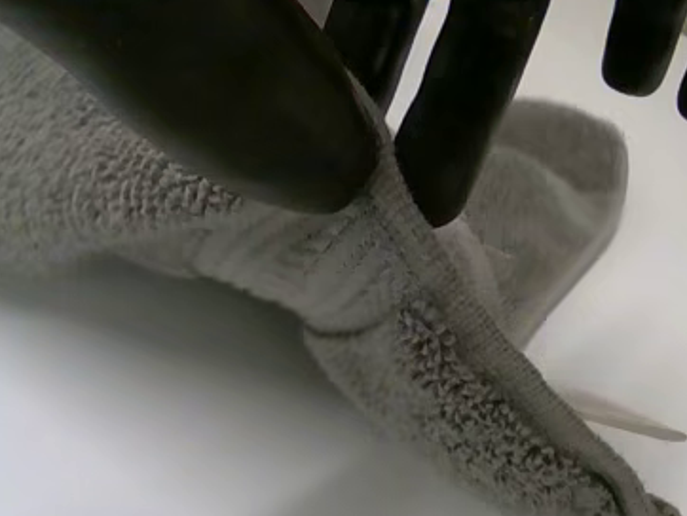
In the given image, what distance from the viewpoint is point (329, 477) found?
1.107ft

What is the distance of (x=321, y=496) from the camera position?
33.2 cm

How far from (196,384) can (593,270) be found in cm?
23.4

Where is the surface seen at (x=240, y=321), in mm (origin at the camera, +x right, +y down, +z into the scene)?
(-51, 32, 384)

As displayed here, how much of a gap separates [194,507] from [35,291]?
138 millimetres

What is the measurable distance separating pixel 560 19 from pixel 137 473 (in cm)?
49.0

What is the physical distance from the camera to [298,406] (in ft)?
1.174

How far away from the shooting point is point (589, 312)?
41.2cm

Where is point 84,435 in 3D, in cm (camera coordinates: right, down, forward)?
(-11.3, 7.8, 33.9)

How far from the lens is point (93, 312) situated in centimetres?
37.8

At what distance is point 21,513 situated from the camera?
31.6 centimetres

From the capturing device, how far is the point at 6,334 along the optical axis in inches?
14.38

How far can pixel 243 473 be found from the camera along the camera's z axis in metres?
0.335

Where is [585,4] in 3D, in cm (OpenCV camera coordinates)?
(21.5, -22.5, 65.2)

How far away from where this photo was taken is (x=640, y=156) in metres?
0.502

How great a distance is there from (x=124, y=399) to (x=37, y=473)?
0.047 m

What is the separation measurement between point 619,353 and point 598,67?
270 millimetres

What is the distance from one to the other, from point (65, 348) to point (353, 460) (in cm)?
14.5
